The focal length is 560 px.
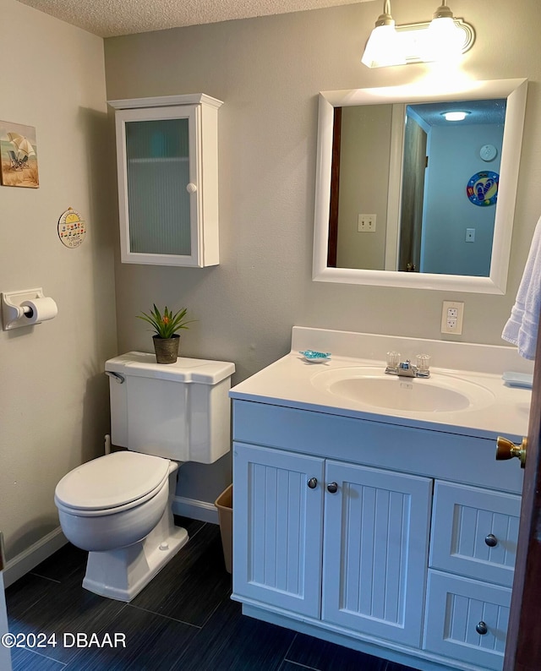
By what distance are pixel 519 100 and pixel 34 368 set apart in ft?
6.39

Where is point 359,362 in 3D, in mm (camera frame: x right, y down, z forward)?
(335, 100, 2088)

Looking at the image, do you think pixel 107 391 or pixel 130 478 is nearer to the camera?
pixel 130 478

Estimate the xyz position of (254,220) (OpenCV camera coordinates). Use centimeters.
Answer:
(-7, -46, 221)

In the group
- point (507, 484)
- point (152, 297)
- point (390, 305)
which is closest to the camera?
point (507, 484)

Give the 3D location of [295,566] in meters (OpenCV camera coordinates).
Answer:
(0.08, 0.74, 1.78)

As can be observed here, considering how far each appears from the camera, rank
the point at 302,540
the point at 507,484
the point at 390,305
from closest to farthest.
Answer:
the point at 507,484 → the point at 302,540 → the point at 390,305

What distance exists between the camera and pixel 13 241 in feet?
6.59

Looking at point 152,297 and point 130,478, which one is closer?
point 130,478

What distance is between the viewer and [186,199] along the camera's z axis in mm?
2191

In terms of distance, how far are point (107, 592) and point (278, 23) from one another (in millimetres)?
2183

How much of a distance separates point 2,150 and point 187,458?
1.32 m

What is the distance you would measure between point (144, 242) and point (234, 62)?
2.58 ft

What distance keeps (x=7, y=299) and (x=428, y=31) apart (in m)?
1.68

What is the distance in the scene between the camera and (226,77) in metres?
2.17

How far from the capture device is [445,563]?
1558 mm

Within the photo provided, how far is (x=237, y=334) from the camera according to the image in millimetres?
2336

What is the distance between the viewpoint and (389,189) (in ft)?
6.56

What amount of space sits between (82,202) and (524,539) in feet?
6.88

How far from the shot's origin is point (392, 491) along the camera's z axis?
5.24ft

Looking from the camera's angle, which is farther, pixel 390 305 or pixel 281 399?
pixel 390 305

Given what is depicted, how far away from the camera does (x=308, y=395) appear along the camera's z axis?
1.69 metres

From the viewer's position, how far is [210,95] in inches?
86.6
